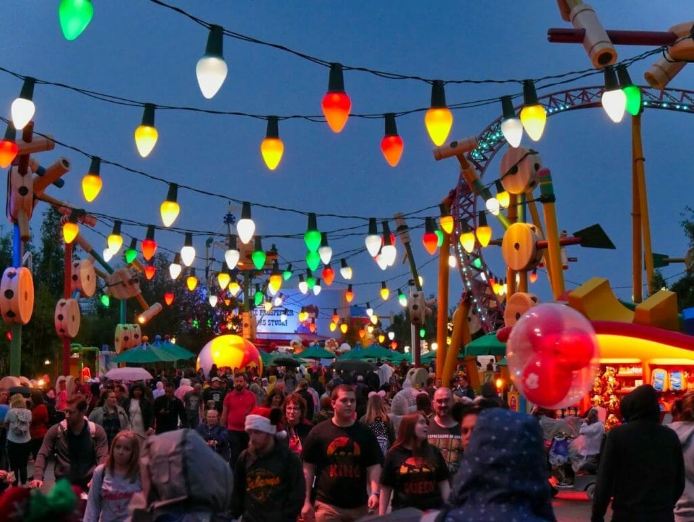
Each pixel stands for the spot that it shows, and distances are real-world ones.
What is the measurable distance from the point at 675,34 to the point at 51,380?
33.5m

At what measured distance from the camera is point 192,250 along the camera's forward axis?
698 inches

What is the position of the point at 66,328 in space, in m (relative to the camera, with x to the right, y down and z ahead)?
(-7.81, 1.88, 24.28)

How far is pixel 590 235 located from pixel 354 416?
12864mm

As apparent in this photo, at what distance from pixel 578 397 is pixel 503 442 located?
206 inches

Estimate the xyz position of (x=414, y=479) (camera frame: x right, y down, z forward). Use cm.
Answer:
(48, 156, 623)

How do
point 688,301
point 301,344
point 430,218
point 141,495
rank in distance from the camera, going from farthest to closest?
point 301,344 → point 688,301 → point 430,218 → point 141,495

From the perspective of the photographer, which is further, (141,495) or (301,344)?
(301,344)

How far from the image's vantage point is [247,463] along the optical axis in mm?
6035

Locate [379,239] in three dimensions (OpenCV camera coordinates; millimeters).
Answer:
(640, -409, 17000)

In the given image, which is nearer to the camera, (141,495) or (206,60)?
(141,495)

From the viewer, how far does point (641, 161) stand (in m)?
22.4

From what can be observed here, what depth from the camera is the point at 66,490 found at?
10.2ft

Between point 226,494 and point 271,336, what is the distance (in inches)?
2964

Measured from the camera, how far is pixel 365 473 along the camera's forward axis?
6.50 metres

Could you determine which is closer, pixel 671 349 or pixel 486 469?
pixel 486 469

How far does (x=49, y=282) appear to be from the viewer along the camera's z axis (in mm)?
57469

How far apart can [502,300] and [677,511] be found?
29195mm

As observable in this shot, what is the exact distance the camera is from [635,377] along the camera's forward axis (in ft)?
50.7

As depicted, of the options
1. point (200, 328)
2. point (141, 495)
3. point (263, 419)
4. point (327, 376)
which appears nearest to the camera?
point (141, 495)

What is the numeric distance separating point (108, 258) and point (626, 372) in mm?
11450

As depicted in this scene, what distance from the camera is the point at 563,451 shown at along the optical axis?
1287cm

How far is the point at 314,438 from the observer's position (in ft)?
21.5
